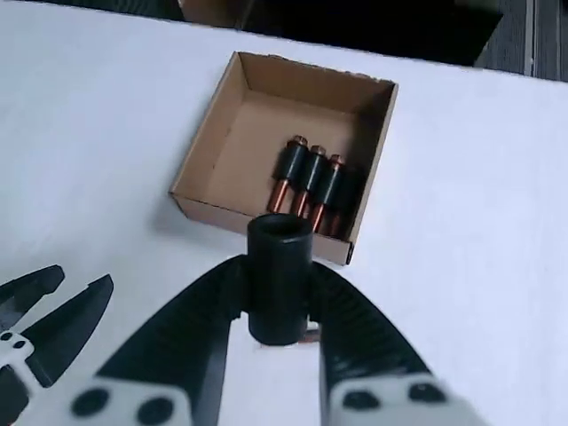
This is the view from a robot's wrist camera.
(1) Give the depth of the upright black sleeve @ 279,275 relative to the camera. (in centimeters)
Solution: ~12.3 centimeters.
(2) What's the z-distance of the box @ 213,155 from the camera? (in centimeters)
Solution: ~36.6 centimeters.
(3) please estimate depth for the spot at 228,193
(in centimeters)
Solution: ~36.0 centimeters.
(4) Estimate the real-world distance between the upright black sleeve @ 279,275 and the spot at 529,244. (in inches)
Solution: ~11.1 inches.
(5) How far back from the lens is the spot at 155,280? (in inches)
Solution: ~12.9 inches.
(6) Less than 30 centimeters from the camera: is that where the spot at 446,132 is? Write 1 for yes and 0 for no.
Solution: 0
